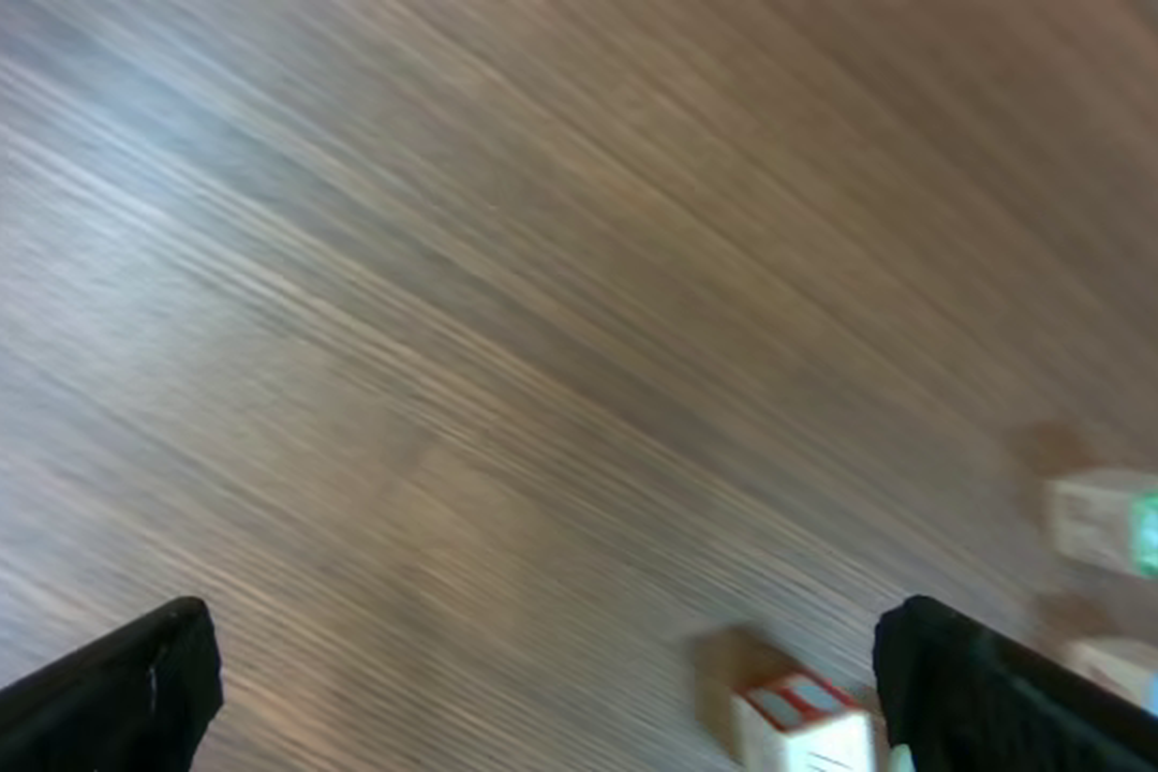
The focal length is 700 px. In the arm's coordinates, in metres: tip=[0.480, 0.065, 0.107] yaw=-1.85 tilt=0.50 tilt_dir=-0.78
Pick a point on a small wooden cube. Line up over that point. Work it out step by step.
Small wooden cube: at (1126, 515)
Spot straight below the gripper: (459, 490)
Offset right in the image ≈ 0.228 m
Offset up in the image ≈ -0.012 m
Image right, in the arm's axes = (cos(yaw), sin(yaw)) = (cos(-1.85), sin(-1.85)) = (-0.276, -0.961)
Image up, in the arm's axes = (-sin(yaw), cos(yaw)) = (0.961, -0.276)
Move = offset right × image right + offset up × image up = 0.228 × (-0.276, -0.961) + (-0.012) × (0.961, -0.276) = (-0.074, -0.216) m
Goal = tip + move = (0.480, 0.065) + (-0.074, -0.216) = (0.406, -0.151) m
Distance to move = √((-0.074)² + (-0.216)²) = 0.228 m
Lined up already (within 0.02 m)? 0.228 ≥ 0.02, so no
